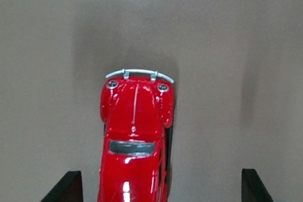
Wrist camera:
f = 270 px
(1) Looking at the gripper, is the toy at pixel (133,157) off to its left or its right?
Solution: Left
